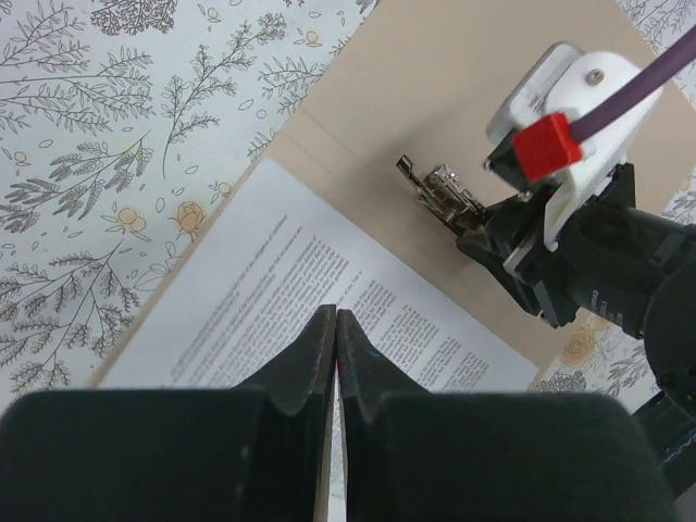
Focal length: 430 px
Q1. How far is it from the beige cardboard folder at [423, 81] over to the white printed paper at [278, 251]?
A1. 162 mm

